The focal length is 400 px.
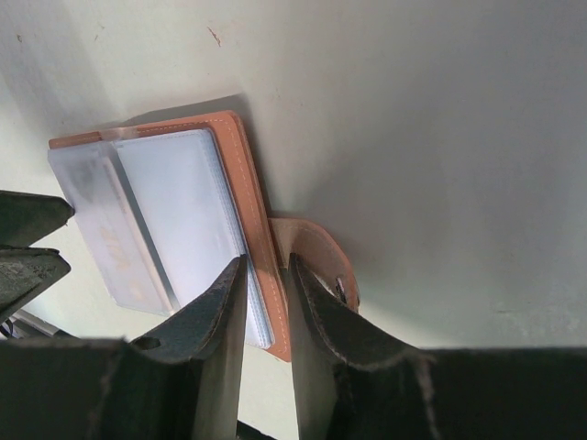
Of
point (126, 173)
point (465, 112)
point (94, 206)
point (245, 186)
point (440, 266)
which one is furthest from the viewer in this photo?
point (94, 206)

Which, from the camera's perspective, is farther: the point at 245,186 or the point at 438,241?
the point at 245,186

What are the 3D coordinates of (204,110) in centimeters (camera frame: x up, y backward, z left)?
(4.0, -14.3, 3.3)

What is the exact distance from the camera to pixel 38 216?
0.200 m

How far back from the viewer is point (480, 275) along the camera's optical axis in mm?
109

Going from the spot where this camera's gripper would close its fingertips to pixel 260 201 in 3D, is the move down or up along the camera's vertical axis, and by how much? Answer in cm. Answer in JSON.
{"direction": "up", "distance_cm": 2.4}

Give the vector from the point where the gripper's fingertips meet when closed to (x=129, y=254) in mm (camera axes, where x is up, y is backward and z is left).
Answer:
(-1, -51, 75)

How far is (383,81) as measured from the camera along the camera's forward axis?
101 mm

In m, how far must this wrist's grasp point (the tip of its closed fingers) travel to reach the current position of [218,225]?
0.025

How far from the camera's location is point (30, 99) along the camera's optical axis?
8.70 inches

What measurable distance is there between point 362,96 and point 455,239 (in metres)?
0.046

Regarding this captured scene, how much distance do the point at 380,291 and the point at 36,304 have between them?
46.4cm

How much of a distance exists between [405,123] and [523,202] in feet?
0.109

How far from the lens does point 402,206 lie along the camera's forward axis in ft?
0.372

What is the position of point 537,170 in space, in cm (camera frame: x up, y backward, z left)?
(1.1, -9.0, -5.4)

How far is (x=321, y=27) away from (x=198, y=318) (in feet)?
0.261

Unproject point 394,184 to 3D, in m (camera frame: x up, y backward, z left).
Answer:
(0.010, -0.112, -0.028)

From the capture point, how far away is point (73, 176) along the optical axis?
19.5 cm

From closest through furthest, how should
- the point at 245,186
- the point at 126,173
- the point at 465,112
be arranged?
1. the point at 465,112
2. the point at 245,186
3. the point at 126,173

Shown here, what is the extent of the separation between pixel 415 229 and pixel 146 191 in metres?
0.114

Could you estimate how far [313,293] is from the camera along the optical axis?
0.346 ft

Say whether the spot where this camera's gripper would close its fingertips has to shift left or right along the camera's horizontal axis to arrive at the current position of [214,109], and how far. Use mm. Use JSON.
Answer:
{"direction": "left", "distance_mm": 18}

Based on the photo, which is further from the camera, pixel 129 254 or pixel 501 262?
pixel 129 254

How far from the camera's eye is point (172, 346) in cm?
6.9

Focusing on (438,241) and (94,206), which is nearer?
(438,241)

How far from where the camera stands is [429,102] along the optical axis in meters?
0.097

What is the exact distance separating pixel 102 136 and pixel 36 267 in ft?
0.211
